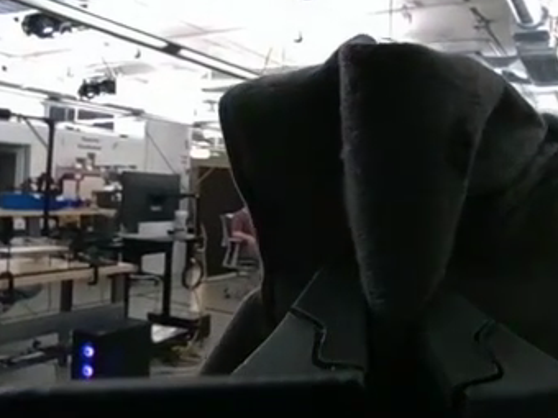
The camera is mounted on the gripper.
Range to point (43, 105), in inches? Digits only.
203.7
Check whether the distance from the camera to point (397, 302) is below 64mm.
No.
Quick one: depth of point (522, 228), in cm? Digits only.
11.4
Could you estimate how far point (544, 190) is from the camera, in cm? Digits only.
11.5
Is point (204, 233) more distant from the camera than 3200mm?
Yes.
